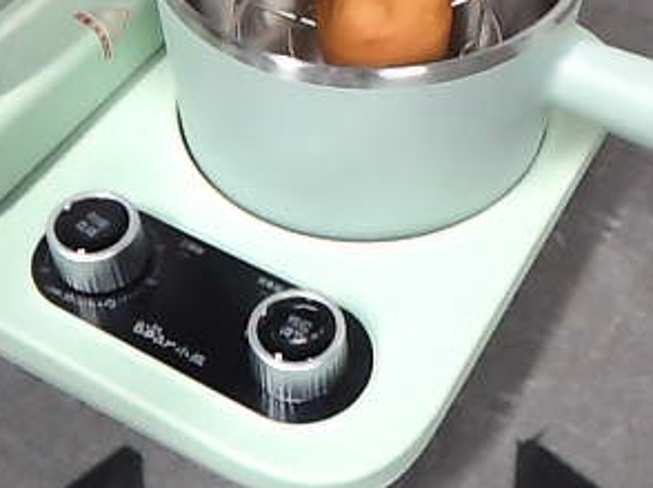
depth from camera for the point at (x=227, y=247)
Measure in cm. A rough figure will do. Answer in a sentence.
Along the camera's viewing axis, the point at (x=227, y=247) is 38 centimeters out.

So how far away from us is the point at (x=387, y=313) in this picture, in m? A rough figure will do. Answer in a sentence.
The depth of the point at (x=387, y=313) is 0.36 meters.

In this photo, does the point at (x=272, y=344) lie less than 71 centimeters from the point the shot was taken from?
yes

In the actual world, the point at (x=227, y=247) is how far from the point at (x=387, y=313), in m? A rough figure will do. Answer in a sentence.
The point at (x=227, y=247) and the point at (x=387, y=313) sit about 0.07 meters from each other.

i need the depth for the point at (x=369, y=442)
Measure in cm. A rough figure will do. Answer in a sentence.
Along the camera's viewing axis, the point at (x=369, y=442) is 33 centimeters out.

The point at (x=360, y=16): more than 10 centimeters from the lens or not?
yes

